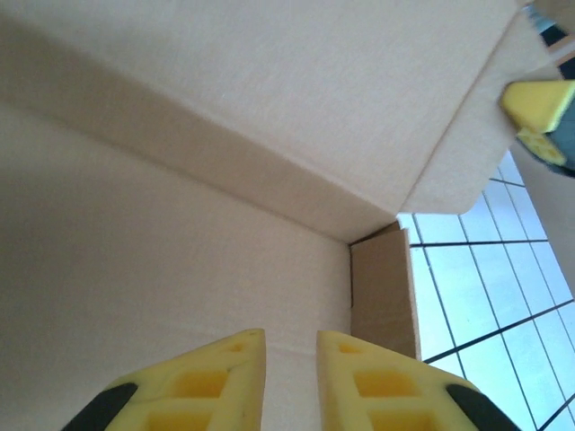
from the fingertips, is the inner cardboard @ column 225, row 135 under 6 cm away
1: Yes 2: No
2: No
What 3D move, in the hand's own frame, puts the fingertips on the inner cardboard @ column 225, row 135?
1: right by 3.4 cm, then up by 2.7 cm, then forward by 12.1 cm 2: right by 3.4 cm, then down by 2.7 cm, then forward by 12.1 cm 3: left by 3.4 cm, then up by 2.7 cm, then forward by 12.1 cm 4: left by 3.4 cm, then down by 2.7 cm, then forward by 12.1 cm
3: left by 3.4 cm, then up by 2.7 cm, then forward by 12.1 cm
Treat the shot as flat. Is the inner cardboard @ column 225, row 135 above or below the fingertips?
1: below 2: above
2: above
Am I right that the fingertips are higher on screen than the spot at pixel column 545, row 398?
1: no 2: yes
2: yes
